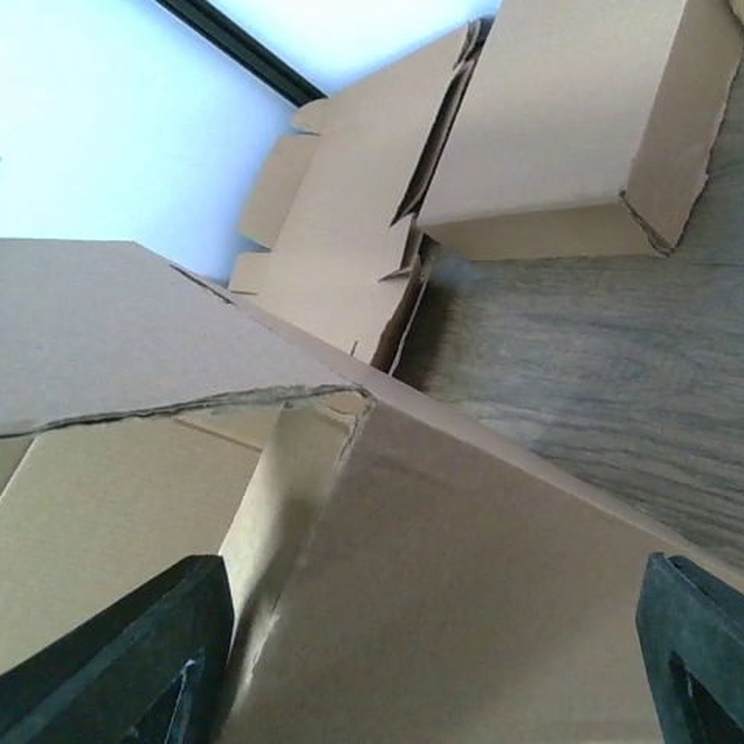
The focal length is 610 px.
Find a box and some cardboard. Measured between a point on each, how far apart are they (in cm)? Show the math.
Box: at (341, 185), depth: about 71.6 cm
Cardboard: at (592, 107), depth: about 37.1 cm
Difference in the image plane: about 21.1 cm
Depth difference = 71.6 - 37.1 = 34.5 cm
Straight-line distance = sqrt(difference in the image plane^2 + depth difference^2) = sqrt(21.1^2 + 34.5^2) = 40.4 cm
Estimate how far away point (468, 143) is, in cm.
45.5
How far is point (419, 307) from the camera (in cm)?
53.0
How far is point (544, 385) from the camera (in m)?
0.401
